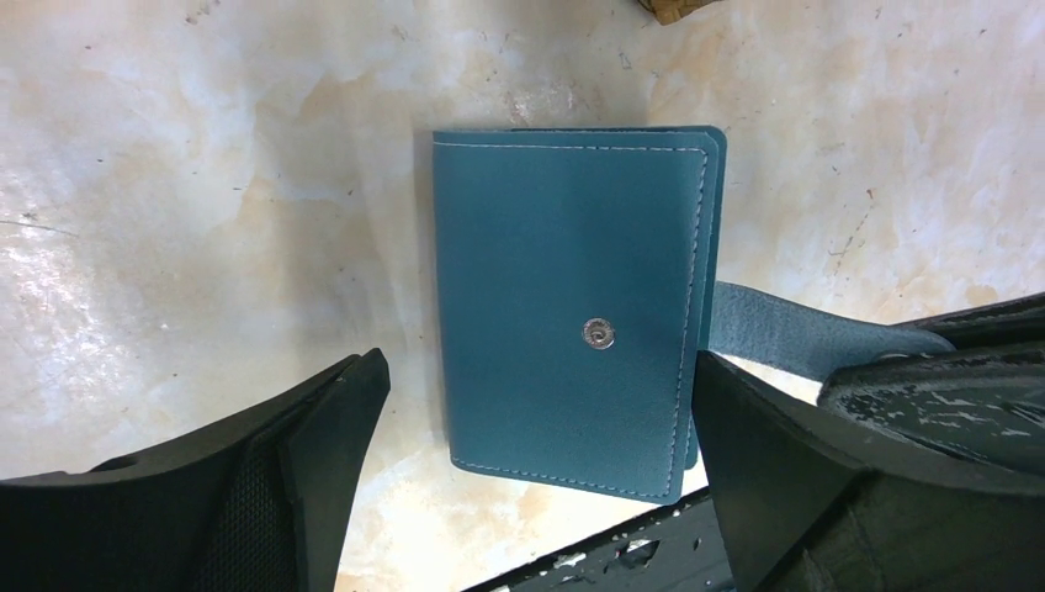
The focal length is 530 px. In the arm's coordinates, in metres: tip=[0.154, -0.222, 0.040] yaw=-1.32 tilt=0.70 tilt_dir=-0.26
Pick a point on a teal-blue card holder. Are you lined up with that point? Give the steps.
Teal-blue card holder: pixel (567, 308)
Spot straight below the gripper: (531, 365)
Error right in the image: about 0.008 m
Error up in the image: about 0.016 m
Image right, in the arm's axes = (cos(yaw), sin(yaw)) = (cos(-1.32), sin(-1.32)) = (0.248, -0.969)
Image up, in the arm's axes = (-sin(yaw), cos(yaw)) = (0.969, 0.248)
Move = error right * image right + error up * image up = 0.008 * (0.248, -0.969) + 0.016 * (0.969, 0.248) = (0.017, -0.004) m
New position = tip + move = (0.154, -0.222) + (0.017, -0.004) = (0.171, -0.226) m
Distance to move = sqrt(0.017^2 + (-0.004)^2) = 0.017 m
Lined up (within 0.02 m)? 0.017 < 0.02, so yes
